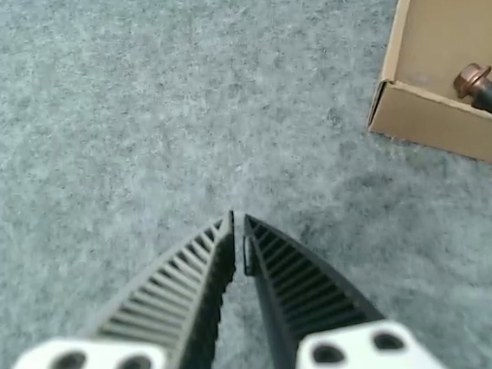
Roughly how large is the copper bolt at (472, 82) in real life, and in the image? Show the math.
Real size ~ 1.6 cm
Endpoints: (472, 63), (472, 95)
Size in pixels = 95 - 63 = 32 px
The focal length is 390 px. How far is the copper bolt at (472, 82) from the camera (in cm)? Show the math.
Distance from the camera = focal length * real size / size in pixels = 390 * 1.6 / 32 = 19.5 cm
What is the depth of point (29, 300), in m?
0.17
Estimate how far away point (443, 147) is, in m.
0.19
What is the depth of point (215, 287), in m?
0.11
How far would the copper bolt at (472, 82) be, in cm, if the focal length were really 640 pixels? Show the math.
Distance from the camera = focal length * real size / size in pixels = 640 * 1.6 / 32 = 32.0 cm
